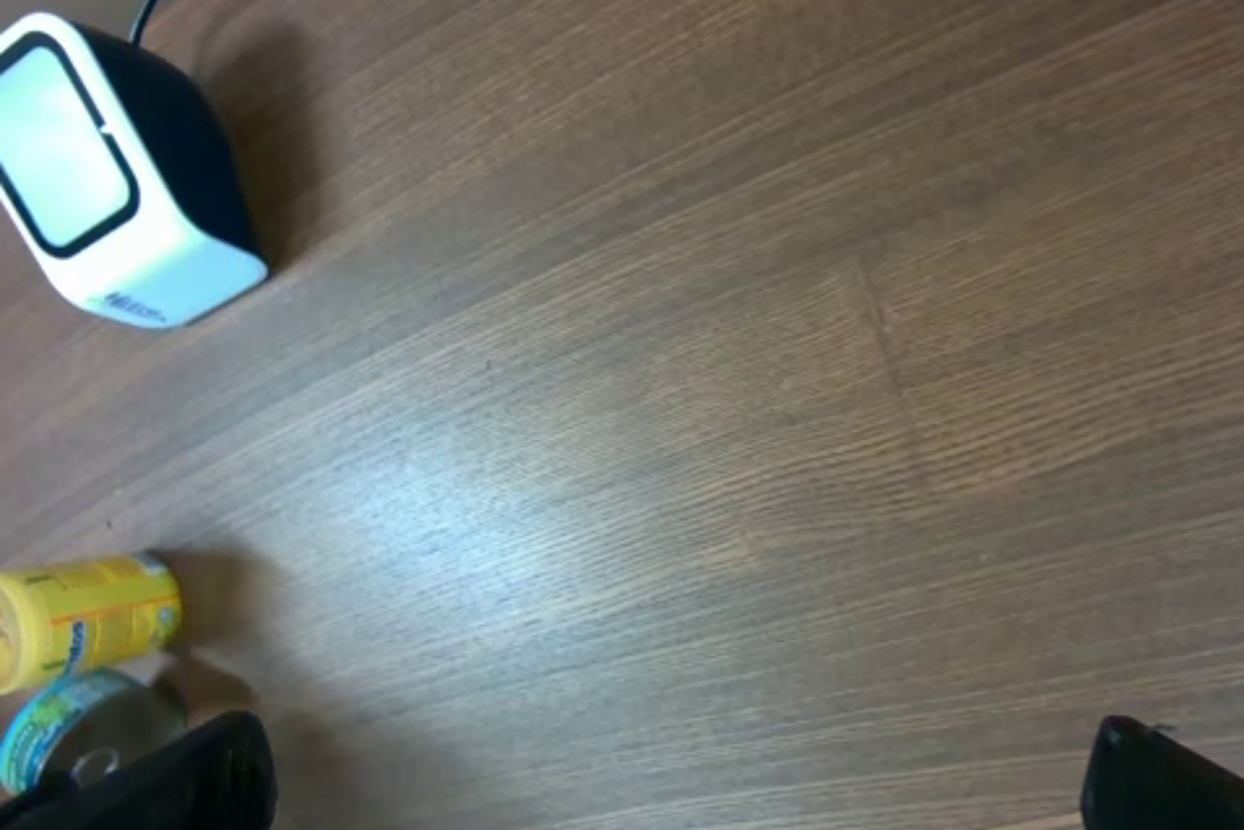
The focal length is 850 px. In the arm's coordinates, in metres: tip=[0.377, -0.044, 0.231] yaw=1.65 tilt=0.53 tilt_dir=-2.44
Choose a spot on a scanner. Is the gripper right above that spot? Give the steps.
Scanner: at (102, 173)
Going straight down, the gripper lands at: (888, 534)
Error right in the image: about -0.338 m
Error up in the image: about 0.156 m
Image right, in the arm's axes = (cos(yaw), sin(yaw)) = (cos(1.65), sin(1.65)) = (-0.079, 0.997)
Image up, in the arm's axes = (-sin(yaw), cos(yaw)) = (-0.997, -0.079)
Move = error right * image right + error up * image up = -0.338 * (-0.079, 0.997) + 0.156 * (-0.997, -0.079) = (-0.129, -0.349) m
Goal = tip + move = (0.377, -0.044) + (-0.129, -0.349) = (0.248, -0.393) m
Length of the move = sqrt((-0.129)^2 + (-0.349)^2) = 0.372 m
Lined up (within 0.02 m)? 0.372 >= 0.02, so no
